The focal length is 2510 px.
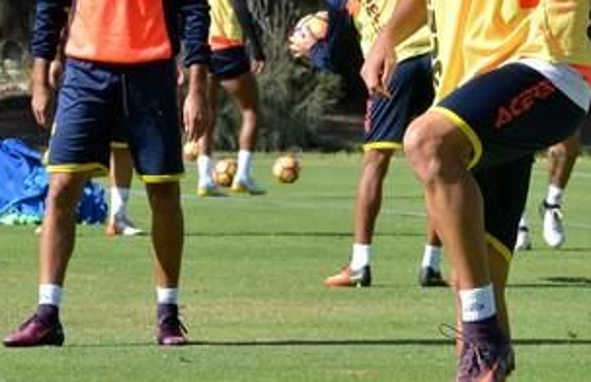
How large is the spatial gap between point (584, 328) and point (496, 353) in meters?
5.45

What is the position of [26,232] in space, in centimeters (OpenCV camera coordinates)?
(-211, 33, 1990)

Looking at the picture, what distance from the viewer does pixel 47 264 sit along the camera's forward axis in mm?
11691

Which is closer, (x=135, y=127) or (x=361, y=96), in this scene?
(x=135, y=127)

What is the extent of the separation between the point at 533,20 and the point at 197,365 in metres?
3.74

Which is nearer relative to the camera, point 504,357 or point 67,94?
point 504,357

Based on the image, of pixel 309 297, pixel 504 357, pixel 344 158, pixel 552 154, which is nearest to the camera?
pixel 504 357

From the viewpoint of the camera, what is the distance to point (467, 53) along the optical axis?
7794 millimetres

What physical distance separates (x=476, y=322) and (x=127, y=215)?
1302 centimetres

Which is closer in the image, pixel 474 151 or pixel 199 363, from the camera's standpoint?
pixel 474 151

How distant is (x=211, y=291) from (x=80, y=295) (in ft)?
2.76

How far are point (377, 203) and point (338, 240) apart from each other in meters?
4.27

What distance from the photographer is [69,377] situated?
1058cm

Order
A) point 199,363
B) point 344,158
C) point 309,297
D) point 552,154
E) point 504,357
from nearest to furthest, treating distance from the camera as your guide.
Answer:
point 504,357
point 199,363
point 309,297
point 552,154
point 344,158

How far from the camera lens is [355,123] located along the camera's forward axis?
4199 centimetres

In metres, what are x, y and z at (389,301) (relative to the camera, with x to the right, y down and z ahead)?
(0.53, 0.63, 14.35)

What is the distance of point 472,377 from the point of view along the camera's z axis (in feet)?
24.0

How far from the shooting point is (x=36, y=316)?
38.4 feet

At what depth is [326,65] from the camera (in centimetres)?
1610

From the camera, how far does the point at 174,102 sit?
466 inches

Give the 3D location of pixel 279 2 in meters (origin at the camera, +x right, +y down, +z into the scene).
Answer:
(-0.25, -2.95, 39.33)

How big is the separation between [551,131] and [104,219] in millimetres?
13564

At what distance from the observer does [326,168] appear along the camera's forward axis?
3284 centimetres
